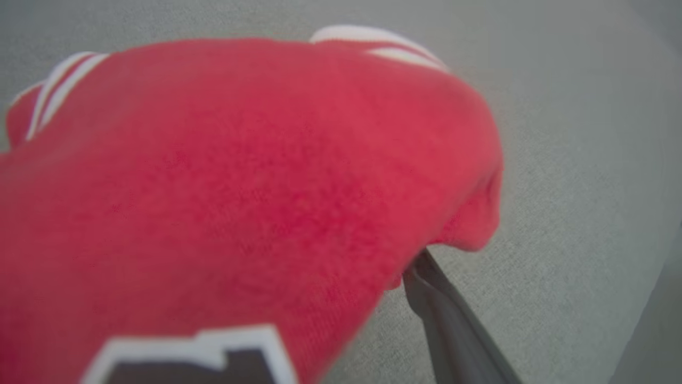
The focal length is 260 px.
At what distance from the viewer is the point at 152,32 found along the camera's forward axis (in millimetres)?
165

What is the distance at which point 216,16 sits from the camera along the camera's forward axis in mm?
182

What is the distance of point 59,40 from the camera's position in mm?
150

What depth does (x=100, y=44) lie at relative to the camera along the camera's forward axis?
0.155m

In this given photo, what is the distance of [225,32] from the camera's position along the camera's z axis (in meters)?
0.178

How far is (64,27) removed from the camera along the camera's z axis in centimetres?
15.7

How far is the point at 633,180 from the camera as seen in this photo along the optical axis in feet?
0.746

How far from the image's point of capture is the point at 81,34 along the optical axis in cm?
15.5
